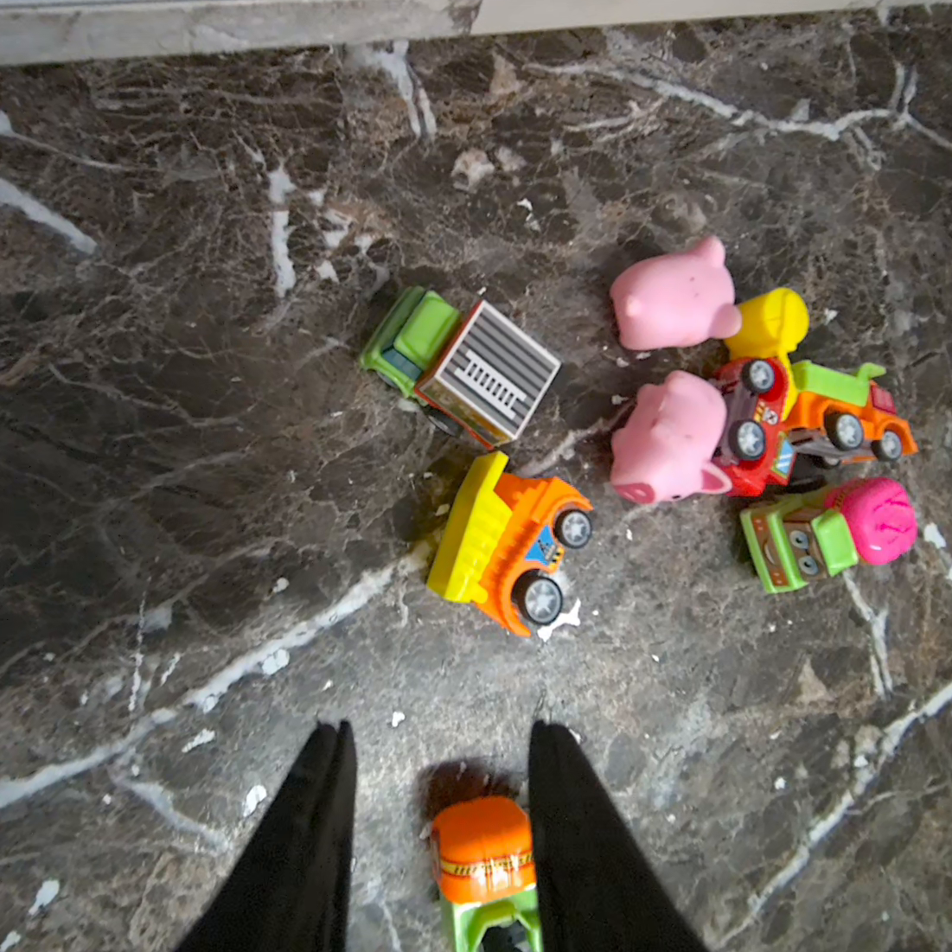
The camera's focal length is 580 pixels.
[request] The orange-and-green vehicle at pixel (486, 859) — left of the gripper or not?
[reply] No
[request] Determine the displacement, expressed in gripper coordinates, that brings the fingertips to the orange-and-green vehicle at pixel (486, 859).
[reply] Right: 0.012 m; down: 0.087 m; forward: 0.031 m
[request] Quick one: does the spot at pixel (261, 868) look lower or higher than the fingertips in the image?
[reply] Lower
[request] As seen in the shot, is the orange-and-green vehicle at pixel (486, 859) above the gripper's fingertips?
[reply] No
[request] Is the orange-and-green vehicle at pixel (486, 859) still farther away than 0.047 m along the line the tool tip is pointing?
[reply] No
